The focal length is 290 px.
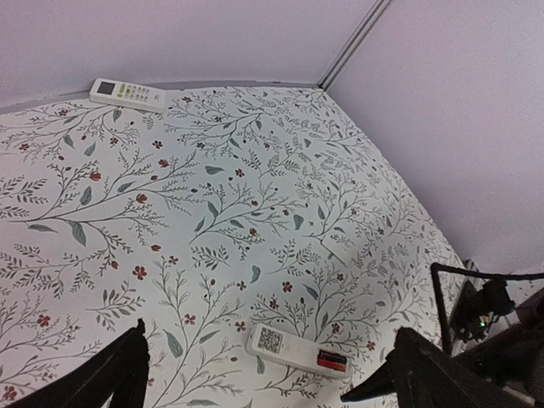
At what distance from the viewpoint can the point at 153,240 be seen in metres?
0.340

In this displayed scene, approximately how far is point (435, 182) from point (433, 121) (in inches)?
6.93

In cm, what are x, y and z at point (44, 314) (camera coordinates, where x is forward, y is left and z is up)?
(22.5, 23.6, -11.9)

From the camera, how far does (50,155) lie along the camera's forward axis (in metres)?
0.326

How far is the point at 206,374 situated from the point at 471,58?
34.57 inches

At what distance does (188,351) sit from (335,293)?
238 mm

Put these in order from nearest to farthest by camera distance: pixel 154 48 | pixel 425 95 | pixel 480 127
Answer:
1. pixel 154 48
2. pixel 480 127
3. pixel 425 95

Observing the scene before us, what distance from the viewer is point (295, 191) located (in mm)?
515

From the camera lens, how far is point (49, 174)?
31.2 cm

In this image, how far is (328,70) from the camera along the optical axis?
0.872 metres

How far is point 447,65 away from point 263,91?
0.510 m

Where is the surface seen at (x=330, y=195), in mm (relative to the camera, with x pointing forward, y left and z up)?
(557, -118, 11)

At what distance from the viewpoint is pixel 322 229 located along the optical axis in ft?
1.608

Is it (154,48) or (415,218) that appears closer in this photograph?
(154,48)

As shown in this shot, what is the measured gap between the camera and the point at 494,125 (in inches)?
22.99

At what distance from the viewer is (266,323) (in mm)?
346

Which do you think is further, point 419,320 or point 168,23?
point 419,320

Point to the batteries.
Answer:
(331, 361)
